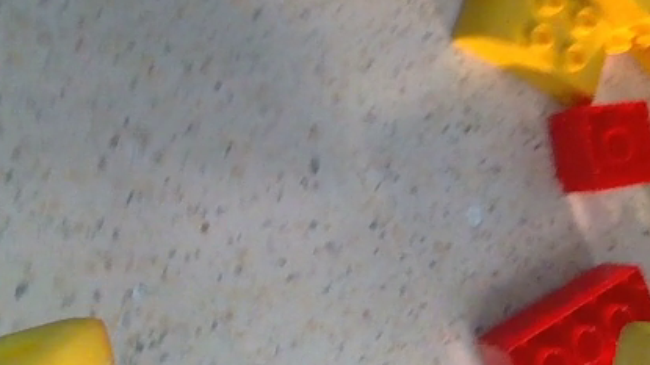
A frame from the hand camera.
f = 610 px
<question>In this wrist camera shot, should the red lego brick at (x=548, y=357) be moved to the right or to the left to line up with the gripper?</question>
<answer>Left</answer>
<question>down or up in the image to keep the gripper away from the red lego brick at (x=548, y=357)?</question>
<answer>Up</answer>
